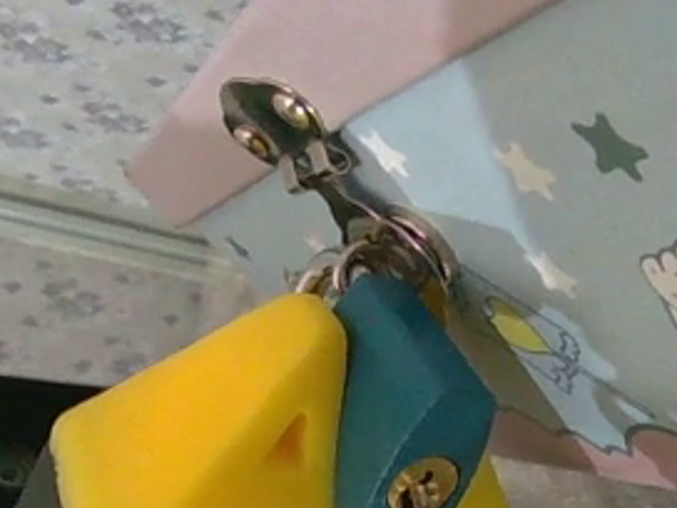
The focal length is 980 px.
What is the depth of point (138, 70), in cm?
67.9
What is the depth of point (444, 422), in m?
0.102
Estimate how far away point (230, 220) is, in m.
0.158
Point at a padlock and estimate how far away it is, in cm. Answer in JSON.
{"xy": [414, 412], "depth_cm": 10.1}
